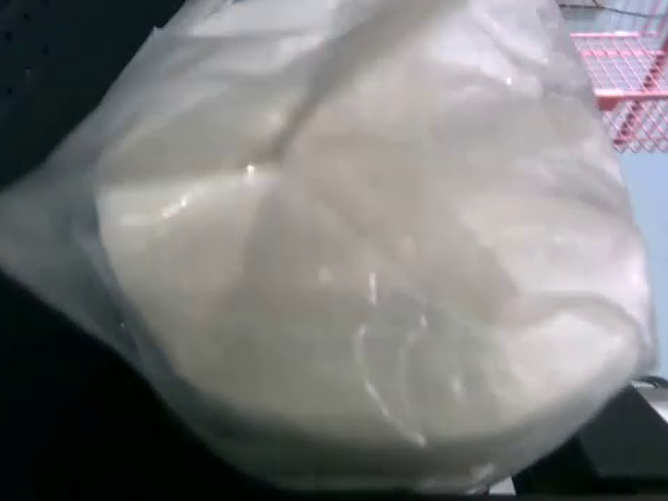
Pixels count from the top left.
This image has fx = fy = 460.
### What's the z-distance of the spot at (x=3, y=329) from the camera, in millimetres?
It's roughly 222 millimetres from the lens.

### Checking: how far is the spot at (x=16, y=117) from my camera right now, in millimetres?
Estimated at 308 millimetres.

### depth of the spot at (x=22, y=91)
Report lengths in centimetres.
That's 31.7 centimetres.

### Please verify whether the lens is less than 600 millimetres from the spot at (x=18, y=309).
yes

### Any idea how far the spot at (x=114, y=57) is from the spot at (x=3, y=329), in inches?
Approximately 9.1 inches.

